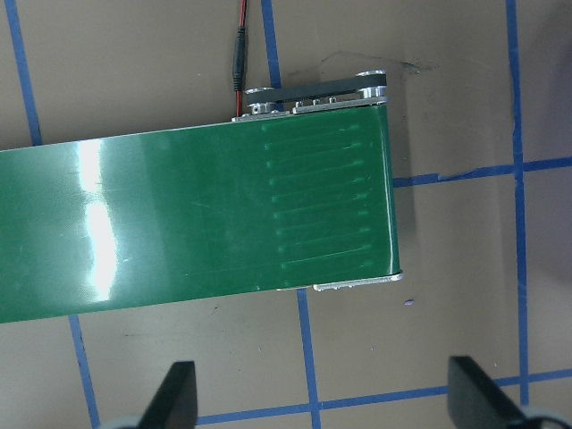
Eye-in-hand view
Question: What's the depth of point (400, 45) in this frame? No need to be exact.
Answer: Roughly 0.41 metres from the viewpoint.

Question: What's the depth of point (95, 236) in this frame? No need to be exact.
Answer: Roughly 0.36 metres from the viewpoint.

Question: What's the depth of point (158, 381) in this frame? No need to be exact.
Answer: Roughly 0.46 metres from the viewpoint.

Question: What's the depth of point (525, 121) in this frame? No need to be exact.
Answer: Roughly 0.42 metres from the viewpoint.

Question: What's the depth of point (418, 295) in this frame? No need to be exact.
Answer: Roughly 0.45 metres from the viewpoint.

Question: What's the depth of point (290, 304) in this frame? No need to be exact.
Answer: Roughly 0.44 metres from the viewpoint.

